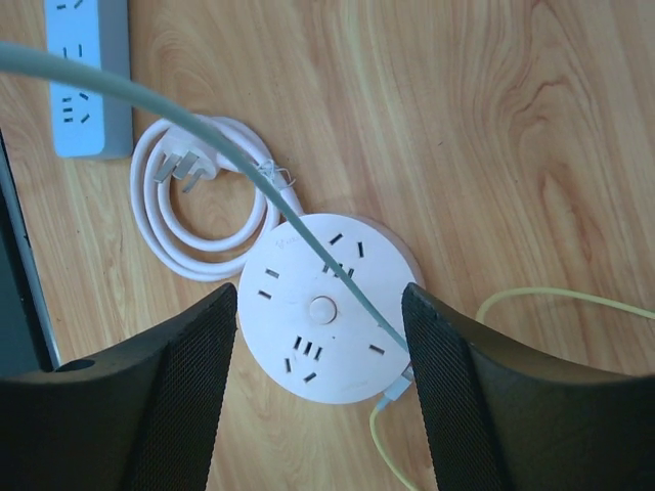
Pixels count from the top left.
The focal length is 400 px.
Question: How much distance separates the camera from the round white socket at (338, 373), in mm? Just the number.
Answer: 204

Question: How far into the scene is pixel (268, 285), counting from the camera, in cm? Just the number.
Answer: 21.3

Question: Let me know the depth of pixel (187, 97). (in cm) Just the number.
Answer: 25.4

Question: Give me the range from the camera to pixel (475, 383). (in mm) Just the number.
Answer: 81

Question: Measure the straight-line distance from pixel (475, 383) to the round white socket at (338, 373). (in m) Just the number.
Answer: 0.130

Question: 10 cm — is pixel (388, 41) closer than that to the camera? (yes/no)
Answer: no

